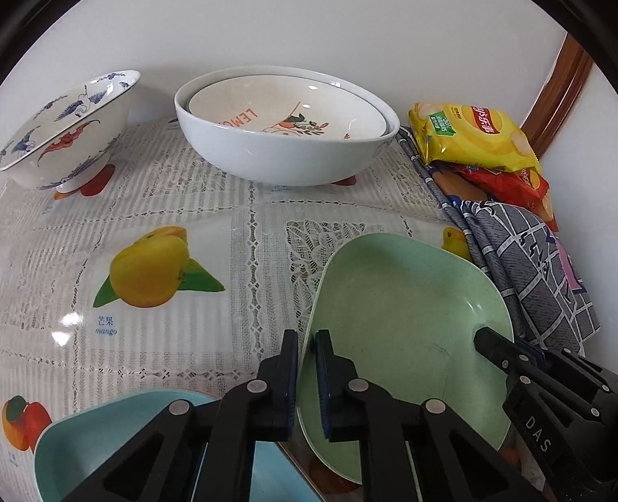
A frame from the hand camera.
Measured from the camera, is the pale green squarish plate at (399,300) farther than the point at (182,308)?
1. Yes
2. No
1
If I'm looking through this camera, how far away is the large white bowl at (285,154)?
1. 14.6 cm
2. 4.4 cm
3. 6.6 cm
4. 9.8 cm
1
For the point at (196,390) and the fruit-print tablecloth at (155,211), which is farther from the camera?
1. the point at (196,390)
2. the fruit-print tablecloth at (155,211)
2
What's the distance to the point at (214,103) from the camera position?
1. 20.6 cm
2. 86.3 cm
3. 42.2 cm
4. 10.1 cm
1
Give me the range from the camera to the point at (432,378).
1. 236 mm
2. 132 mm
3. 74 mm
2
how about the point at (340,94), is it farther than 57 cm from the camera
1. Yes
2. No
2
